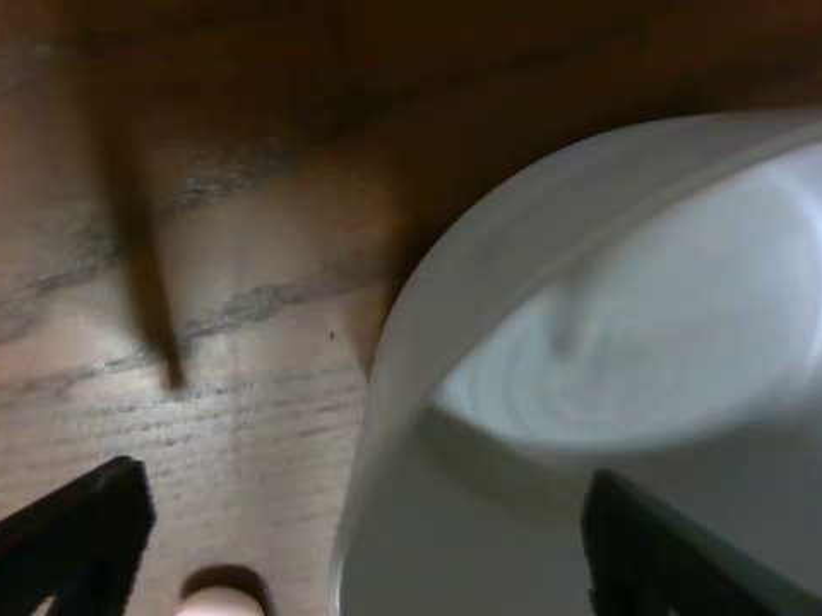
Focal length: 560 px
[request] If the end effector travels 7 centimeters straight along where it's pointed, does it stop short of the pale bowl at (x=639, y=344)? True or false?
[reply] false
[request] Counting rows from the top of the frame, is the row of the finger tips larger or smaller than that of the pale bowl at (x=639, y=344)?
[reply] larger
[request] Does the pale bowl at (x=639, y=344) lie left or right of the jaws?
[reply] right
